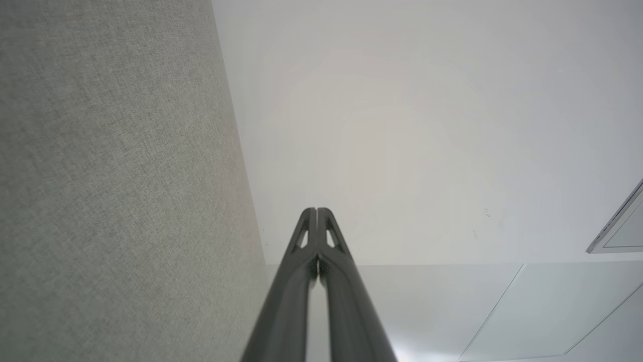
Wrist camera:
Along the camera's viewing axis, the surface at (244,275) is 38.2 centimeters out.
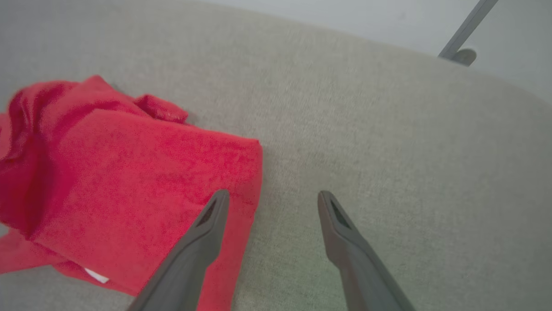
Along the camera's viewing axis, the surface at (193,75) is 26.1 centimeters out.
